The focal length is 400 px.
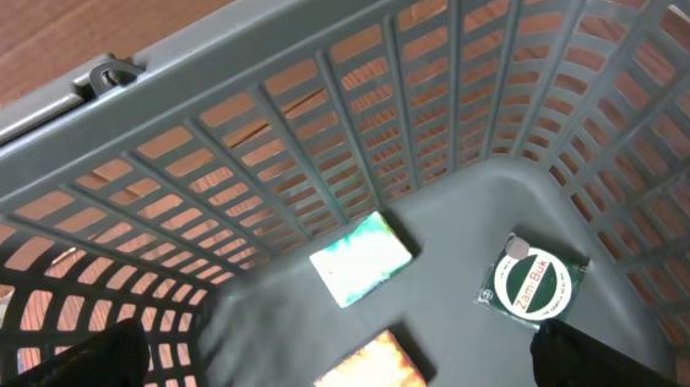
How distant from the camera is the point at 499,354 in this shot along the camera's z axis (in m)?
0.318

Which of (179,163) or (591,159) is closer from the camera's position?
(179,163)

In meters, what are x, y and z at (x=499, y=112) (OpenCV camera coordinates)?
(0.115, -0.061, 0.300)

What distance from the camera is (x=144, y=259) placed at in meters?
0.281

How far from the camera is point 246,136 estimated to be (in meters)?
0.222

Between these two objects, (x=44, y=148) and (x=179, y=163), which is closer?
(x=44, y=148)

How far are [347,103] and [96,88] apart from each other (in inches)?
4.87

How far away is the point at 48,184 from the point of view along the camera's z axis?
191 mm

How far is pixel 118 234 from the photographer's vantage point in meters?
0.246

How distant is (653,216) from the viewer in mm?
257

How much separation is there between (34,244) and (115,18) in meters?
0.175

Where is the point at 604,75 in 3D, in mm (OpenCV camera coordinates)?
(156, -71, 242)

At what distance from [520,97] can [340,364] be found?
244mm

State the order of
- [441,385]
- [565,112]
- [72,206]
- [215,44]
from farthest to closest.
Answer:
[441,385]
[565,112]
[72,206]
[215,44]

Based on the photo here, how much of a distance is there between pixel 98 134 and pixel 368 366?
245mm

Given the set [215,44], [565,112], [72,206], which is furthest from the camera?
[565,112]

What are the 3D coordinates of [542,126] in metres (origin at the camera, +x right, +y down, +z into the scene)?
(0.153, -0.052, 0.311)

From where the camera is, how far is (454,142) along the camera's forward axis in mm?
312

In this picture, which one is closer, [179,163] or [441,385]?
[179,163]

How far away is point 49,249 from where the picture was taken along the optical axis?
22.8 centimetres

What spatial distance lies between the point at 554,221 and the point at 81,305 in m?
0.371

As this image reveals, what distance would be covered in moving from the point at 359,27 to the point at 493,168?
22.5 centimetres

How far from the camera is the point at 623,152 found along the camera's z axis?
0.259 meters
